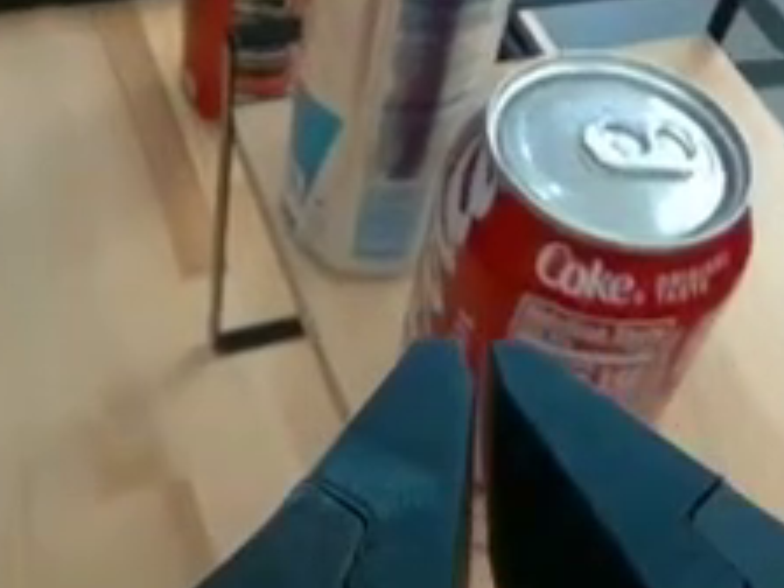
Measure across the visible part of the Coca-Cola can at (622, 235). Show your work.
Actual size ≈ 6.2 cm
Edges: (442, 183), (741, 270)
Size in the image = sqrt((741 - 442)^2 + (270 - 183)^2) = 311 px
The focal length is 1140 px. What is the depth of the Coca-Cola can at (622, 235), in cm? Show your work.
Distance = focal length * actual size / size in the image = 1140 * 6.2 / 311 = 22.7 cm
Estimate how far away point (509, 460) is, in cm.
9.0
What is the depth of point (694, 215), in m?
0.22
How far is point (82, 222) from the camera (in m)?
0.54
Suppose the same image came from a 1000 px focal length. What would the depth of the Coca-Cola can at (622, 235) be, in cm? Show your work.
Distance = focal length * actual size / size in the image = 1000 * 6.2 / 311 = 19.9 cm
